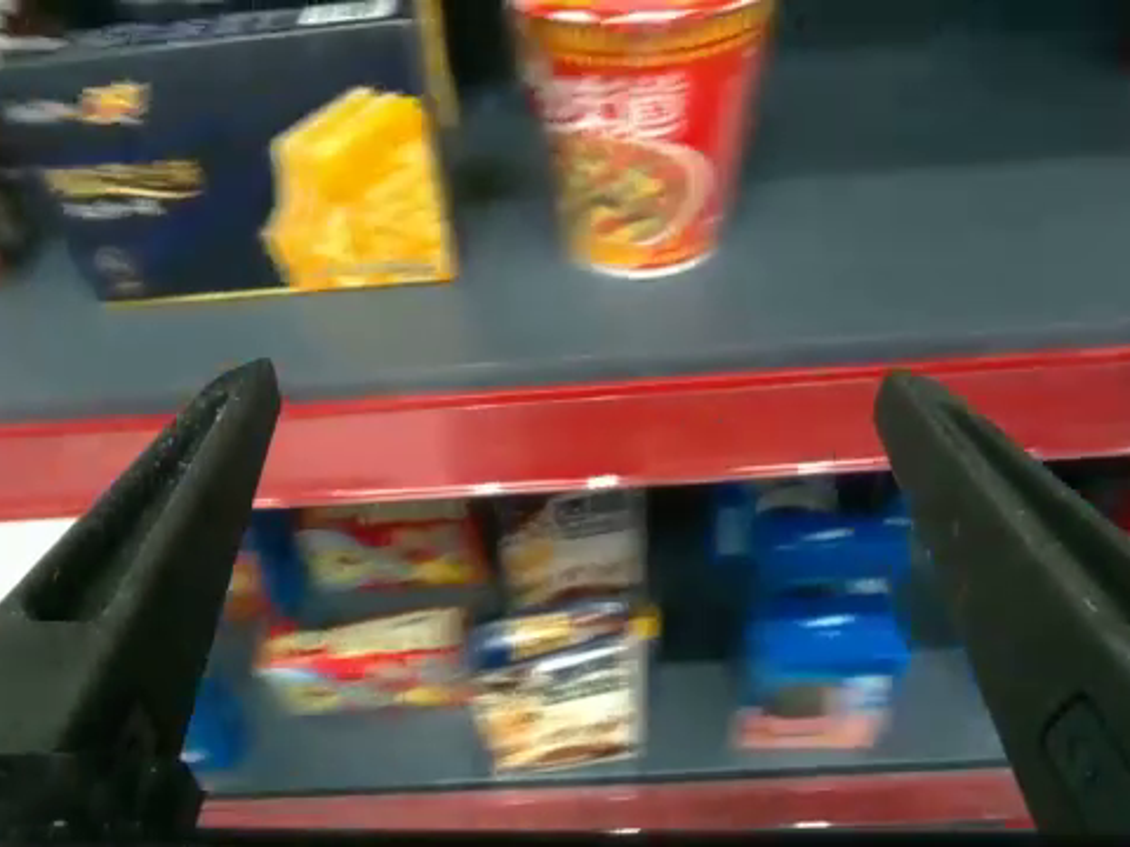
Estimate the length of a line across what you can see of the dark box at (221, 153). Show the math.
True span ≈ 15.8 cm
Opposite edges: (28, 168), (437, 138)
Apparent span = √((437 - 28)² + (168 - 138)²) = 410 px
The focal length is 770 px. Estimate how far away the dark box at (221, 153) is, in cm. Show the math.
Distance from the camera = focal length · true span / apparent span = 770 · 15.8 / 410 = 29.7 cm
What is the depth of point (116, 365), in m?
0.31
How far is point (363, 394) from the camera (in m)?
0.29
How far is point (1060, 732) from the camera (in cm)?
8.0
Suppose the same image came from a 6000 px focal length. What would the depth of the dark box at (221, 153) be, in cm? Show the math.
Distance from the camera = focal length · true span / apparent span = 6000 · 15.8 / 410 = 231.2 cm
